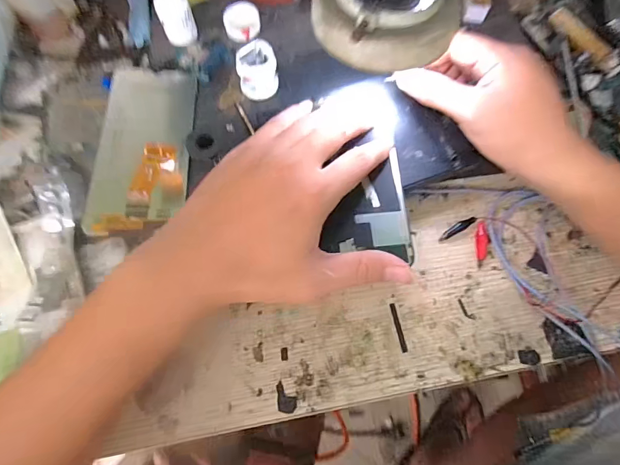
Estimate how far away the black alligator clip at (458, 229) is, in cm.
34.8
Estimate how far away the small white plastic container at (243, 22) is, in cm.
40.3
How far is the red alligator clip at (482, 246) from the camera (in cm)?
34.2
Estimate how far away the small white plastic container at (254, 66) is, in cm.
36.5
